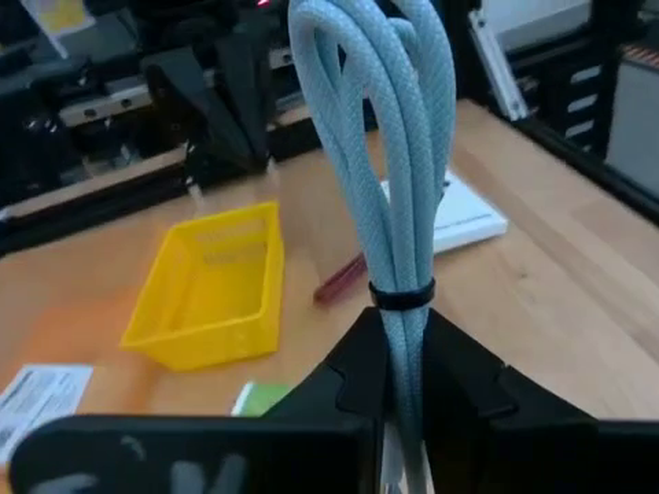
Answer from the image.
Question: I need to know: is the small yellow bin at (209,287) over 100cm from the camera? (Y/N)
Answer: N

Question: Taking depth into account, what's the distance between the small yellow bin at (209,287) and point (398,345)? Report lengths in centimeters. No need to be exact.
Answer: About 38cm.

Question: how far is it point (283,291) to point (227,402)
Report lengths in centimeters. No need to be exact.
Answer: 11cm

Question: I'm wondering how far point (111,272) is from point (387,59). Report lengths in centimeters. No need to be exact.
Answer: Around 51cm.

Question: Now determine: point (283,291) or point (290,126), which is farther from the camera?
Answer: Point (290,126) is deeper.

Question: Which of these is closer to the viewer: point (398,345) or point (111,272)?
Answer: Point (398,345) is the nearer one.

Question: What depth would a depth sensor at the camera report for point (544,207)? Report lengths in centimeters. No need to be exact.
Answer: Estimated at 40cm.

